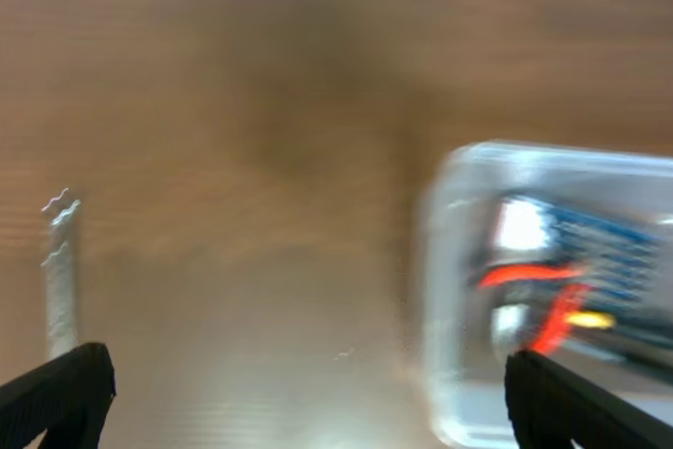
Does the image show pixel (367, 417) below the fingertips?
yes
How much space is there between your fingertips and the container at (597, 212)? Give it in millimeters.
362
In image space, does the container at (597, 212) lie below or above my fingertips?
above
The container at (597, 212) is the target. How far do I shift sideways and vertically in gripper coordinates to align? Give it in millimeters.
252 to the right / 72 down
